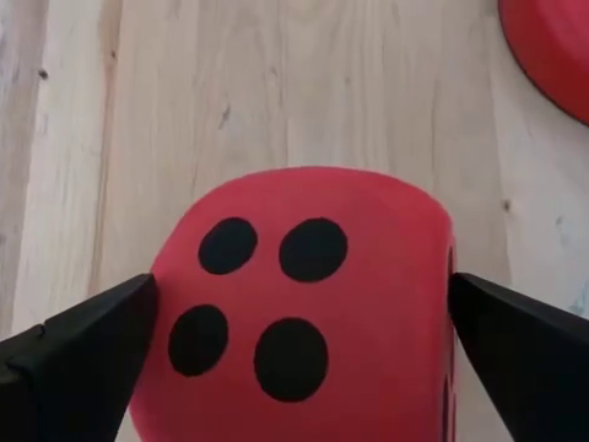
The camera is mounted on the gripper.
the red die at <301, 351> position wrt fingertips ... 3 mm left / 1 mm down / 24 mm back
